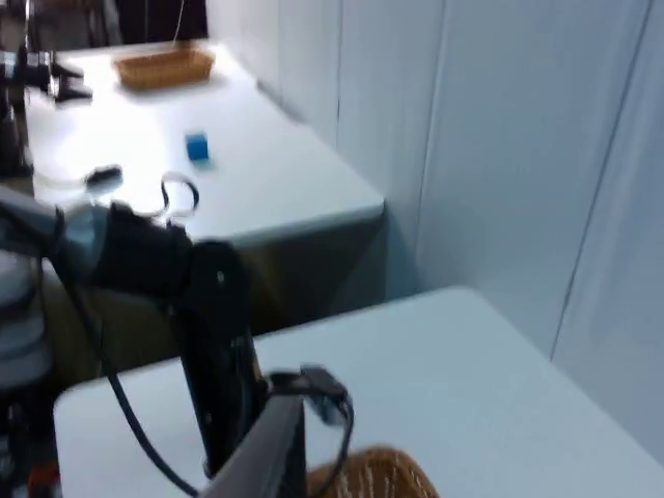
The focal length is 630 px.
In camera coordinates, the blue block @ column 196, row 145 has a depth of 151 cm.
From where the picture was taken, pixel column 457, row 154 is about 105 cm away.
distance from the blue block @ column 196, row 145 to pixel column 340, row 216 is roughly 42 cm
